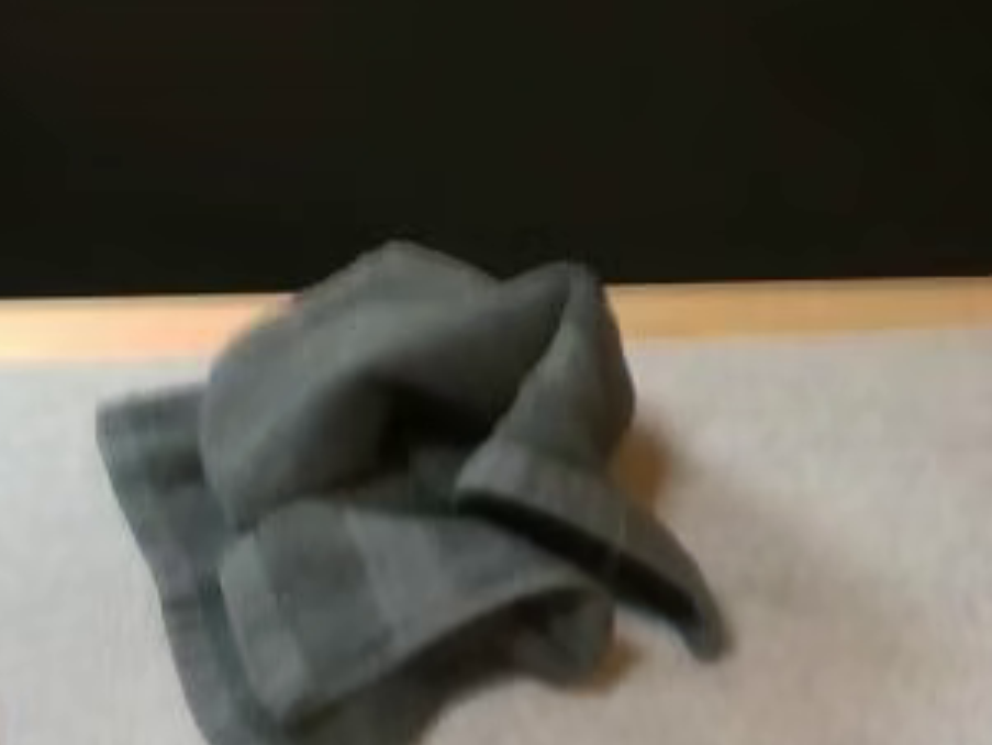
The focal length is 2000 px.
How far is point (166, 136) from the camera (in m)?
1.428
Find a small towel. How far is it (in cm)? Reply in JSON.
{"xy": [377, 519], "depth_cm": 69.3}
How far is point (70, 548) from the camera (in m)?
0.790
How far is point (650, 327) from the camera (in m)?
0.896
